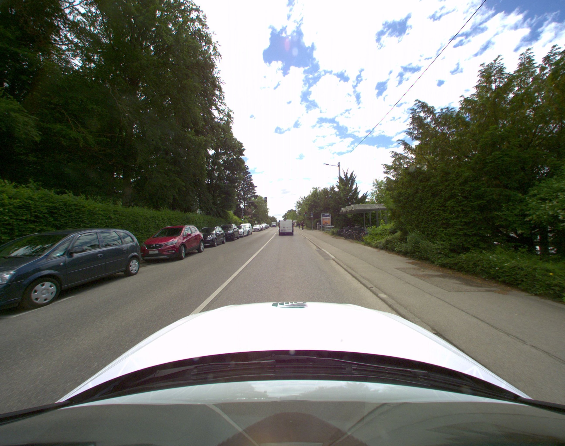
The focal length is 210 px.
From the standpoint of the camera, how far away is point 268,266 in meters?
7.38

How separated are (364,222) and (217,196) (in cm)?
1933

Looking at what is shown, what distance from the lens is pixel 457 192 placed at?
5.95m

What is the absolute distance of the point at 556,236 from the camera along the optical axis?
15.4 ft

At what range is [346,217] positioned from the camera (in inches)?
865

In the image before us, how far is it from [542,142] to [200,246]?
14144mm

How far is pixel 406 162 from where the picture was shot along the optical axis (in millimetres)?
7972

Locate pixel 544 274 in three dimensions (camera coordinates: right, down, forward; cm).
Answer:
(504, 101, 413)

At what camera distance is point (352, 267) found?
678 cm

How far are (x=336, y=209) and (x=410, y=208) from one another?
54.6 feet

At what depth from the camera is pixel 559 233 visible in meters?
4.95

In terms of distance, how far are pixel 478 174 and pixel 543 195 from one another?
1.34 metres

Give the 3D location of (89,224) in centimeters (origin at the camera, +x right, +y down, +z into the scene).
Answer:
(-880, 10, 947)

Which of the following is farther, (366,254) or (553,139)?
(366,254)

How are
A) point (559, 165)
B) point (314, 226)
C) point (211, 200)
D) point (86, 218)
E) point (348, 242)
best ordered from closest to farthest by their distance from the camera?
point (559, 165) < point (86, 218) < point (348, 242) < point (211, 200) < point (314, 226)

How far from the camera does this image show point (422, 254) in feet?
25.1

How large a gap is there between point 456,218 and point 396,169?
3.41 metres

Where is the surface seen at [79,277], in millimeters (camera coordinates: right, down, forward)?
(-5097, 1349, 5217)

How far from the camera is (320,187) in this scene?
47.3m

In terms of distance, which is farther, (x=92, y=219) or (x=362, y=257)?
(x=92, y=219)

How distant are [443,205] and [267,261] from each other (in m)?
6.23

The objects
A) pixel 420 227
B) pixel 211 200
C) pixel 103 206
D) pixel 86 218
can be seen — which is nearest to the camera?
pixel 420 227

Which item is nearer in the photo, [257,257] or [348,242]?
[257,257]
